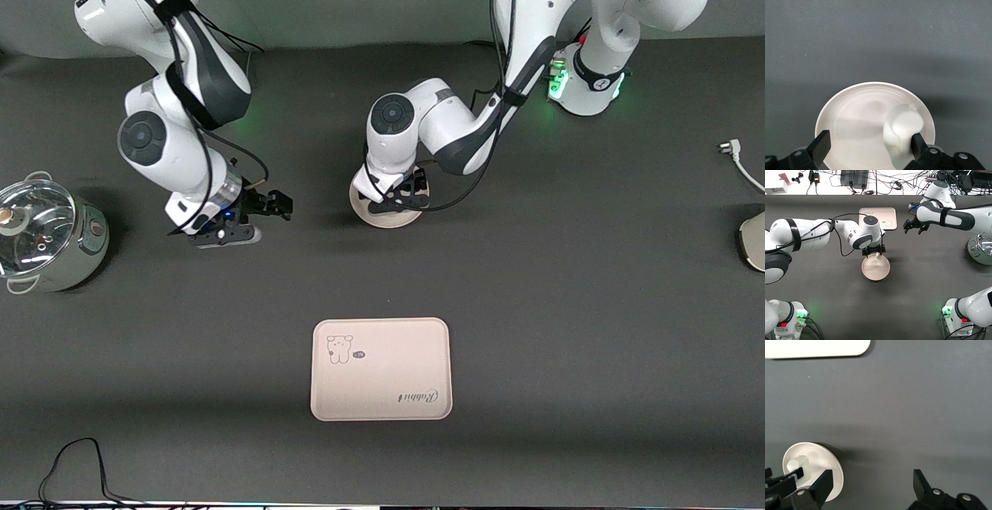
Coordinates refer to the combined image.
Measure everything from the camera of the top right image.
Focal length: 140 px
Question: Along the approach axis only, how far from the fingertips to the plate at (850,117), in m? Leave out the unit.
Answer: 0.077

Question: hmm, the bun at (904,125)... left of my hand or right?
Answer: right

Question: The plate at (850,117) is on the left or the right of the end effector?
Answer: left

